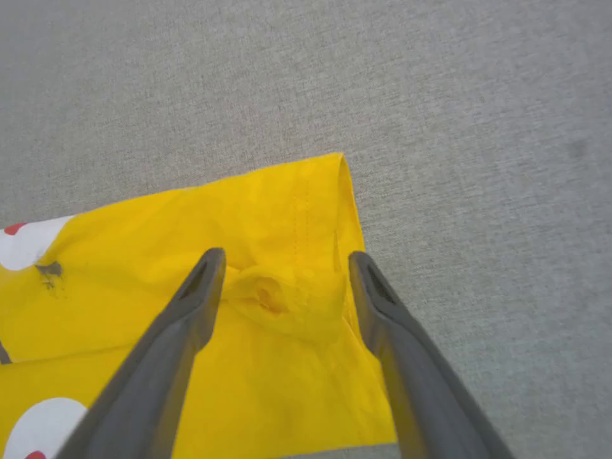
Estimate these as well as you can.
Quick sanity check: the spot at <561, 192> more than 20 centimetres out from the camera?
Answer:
no
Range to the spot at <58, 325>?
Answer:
15 centimetres
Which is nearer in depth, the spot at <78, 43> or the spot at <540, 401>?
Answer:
the spot at <540, 401>
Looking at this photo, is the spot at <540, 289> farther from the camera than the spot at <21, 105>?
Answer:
no
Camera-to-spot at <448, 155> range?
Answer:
14 centimetres
